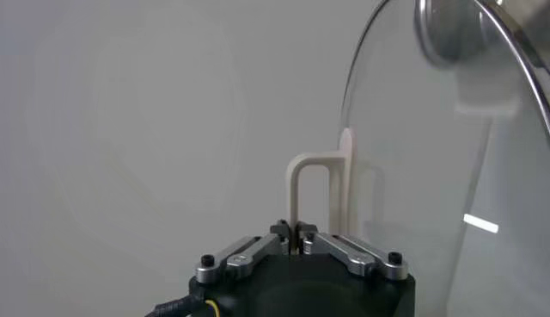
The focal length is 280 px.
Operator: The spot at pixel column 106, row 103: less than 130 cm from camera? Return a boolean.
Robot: True
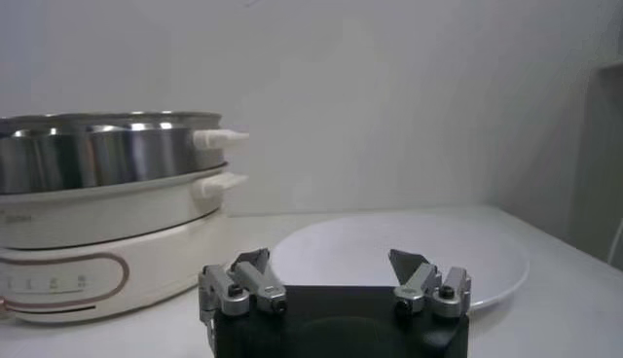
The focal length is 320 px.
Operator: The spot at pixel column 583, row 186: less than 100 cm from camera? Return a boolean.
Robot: True
